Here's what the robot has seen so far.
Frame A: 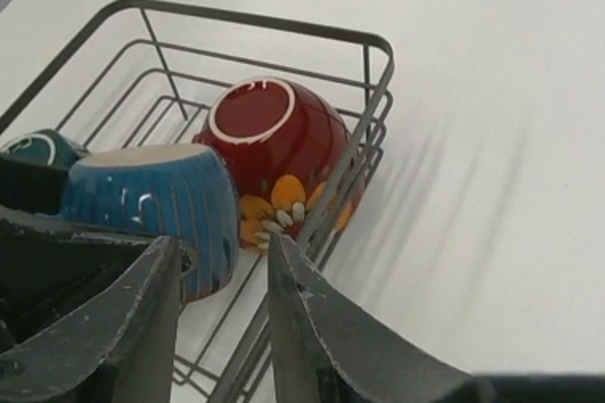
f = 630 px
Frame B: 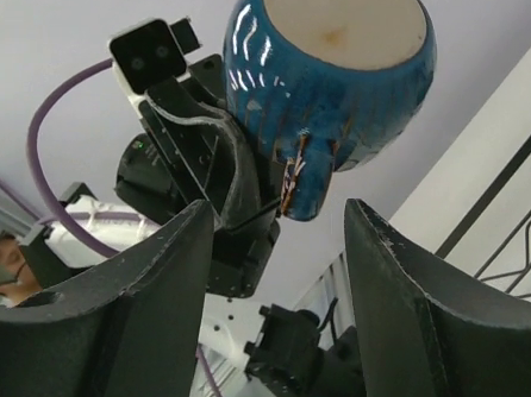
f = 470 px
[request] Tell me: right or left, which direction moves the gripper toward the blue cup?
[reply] Right
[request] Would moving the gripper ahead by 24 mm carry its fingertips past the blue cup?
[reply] No
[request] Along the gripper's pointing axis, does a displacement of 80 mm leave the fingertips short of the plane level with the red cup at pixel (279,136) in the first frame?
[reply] Yes
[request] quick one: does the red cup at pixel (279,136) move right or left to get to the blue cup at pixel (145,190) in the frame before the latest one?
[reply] Left
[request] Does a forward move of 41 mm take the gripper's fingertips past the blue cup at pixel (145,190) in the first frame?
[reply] No
